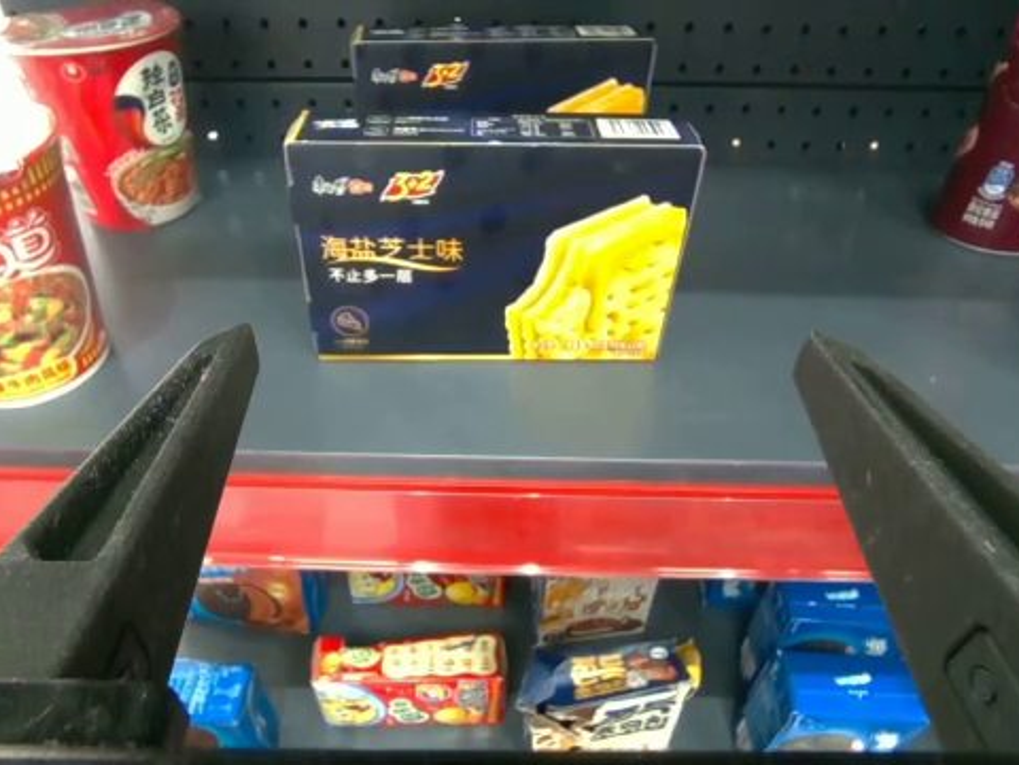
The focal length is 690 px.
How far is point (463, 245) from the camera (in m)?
0.28
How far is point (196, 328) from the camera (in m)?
0.34
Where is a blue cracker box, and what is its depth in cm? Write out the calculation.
Location: (493, 226)
Edges: (295, 235), (683, 239)
Span in pixels = sqrt((683 - 295)**2 + (239 - 235)**2) = 388 px
Real span ~ 15.8 cm
Depth = focal length * real span / span in pixels = 690 * 15.8 / 388 = 28.1 cm
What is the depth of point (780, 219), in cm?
42.5
